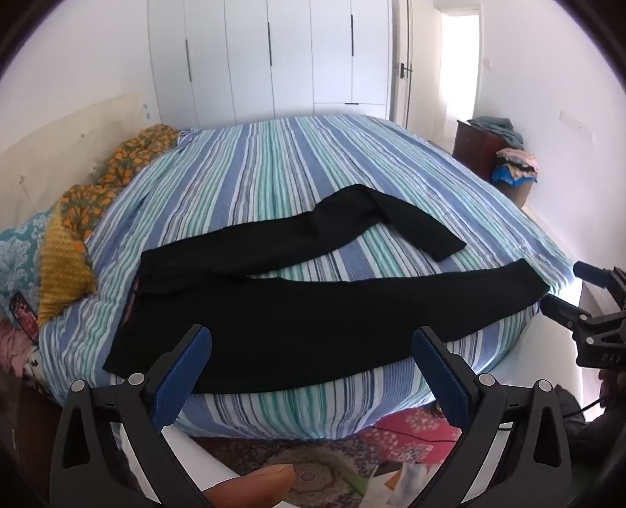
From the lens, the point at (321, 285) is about 442 millimetres away.
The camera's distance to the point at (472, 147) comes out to 1594 millimetres.
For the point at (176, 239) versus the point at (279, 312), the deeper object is the point at (176, 239).
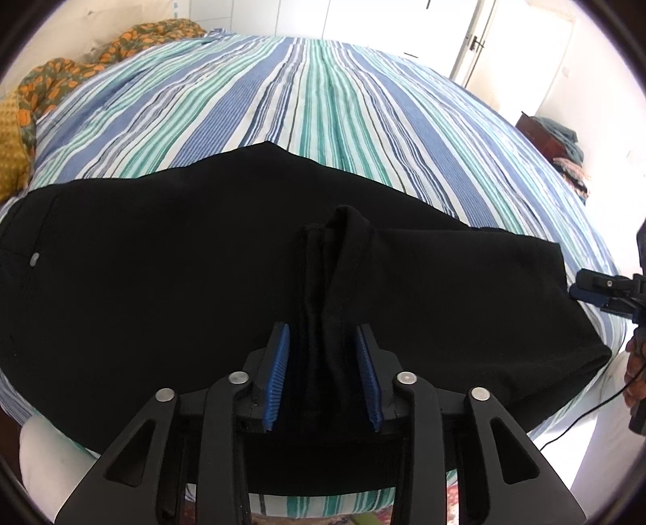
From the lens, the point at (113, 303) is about 108 millimetres away.
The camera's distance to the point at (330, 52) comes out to 722 millimetres.
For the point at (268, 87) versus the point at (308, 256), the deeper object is the point at (268, 87).
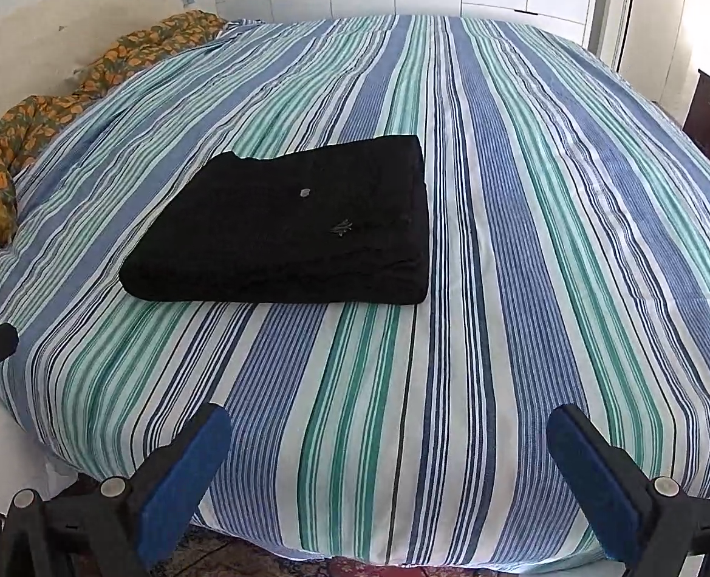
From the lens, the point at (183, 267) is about 310 millimetres away.
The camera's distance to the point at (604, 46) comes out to 1678 millimetres.
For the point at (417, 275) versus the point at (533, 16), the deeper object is the point at (533, 16).
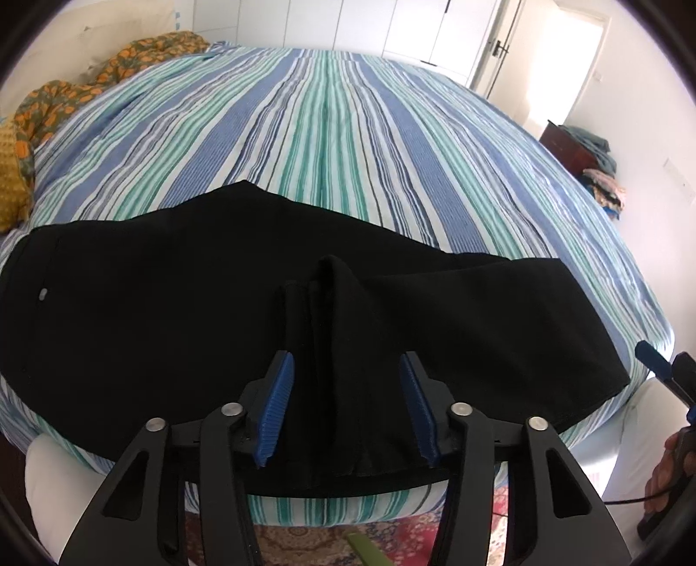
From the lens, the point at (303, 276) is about 192 millimetres away.
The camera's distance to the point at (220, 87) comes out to 460 millimetres.
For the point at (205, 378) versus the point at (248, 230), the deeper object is the point at (248, 230).
